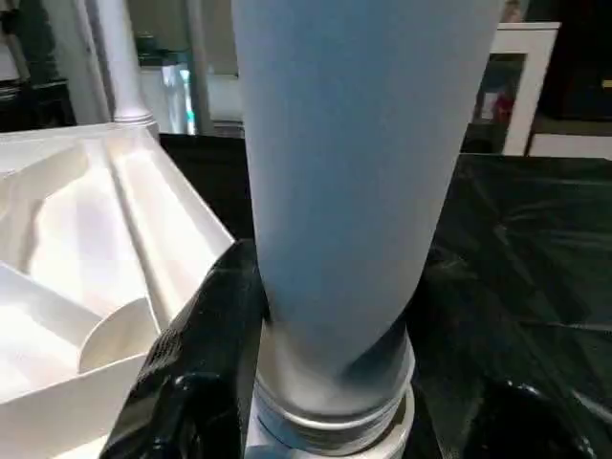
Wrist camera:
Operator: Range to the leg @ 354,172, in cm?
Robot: Its depth is about 6.3 centimetres.
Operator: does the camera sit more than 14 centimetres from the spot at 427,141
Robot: no
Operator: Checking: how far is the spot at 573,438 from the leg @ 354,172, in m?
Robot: 0.050 metres or so.
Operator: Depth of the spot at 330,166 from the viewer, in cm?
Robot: 6.3 centimetres from the camera.
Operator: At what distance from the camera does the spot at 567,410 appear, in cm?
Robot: Around 5.6 centimetres.
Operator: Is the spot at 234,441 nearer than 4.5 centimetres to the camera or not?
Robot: no
